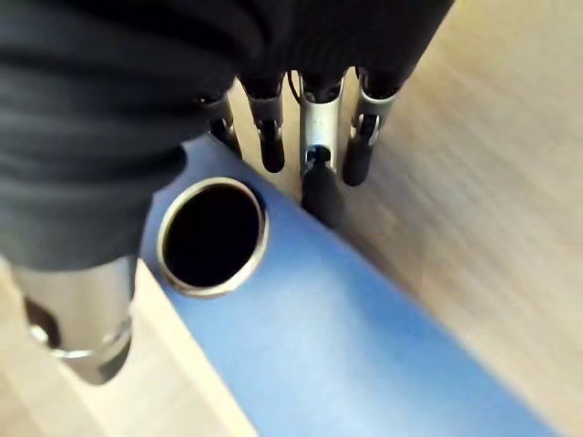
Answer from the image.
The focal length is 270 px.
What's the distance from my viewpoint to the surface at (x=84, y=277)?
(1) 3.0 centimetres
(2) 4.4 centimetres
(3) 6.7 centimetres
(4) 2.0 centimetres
(3) 6.7 centimetres
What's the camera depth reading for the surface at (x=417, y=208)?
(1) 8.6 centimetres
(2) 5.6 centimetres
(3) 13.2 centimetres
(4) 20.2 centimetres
(3) 13.2 centimetres
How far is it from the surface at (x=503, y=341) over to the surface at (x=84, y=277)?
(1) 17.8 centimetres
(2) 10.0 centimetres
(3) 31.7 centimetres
(1) 17.8 centimetres
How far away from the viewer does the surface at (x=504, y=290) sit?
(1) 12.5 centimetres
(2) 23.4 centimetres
(1) 12.5 centimetres
